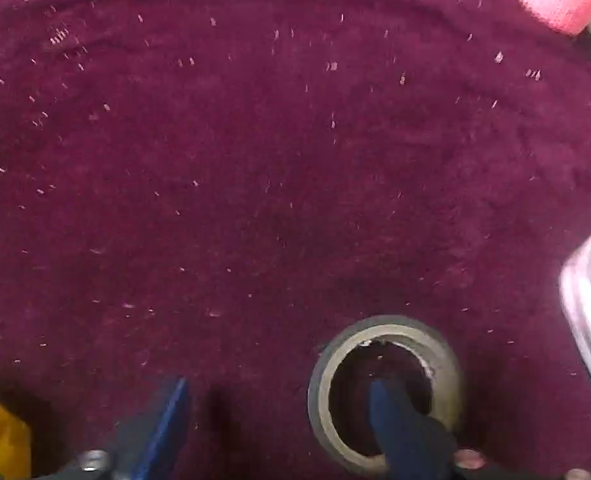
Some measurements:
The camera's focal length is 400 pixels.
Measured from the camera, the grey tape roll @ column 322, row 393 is 0.125 meters away.
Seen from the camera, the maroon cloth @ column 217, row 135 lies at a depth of 0.178 meters.
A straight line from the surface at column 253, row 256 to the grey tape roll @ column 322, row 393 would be 0.059 meters long.
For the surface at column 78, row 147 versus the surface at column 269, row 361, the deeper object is the surface at column 78, row 147.
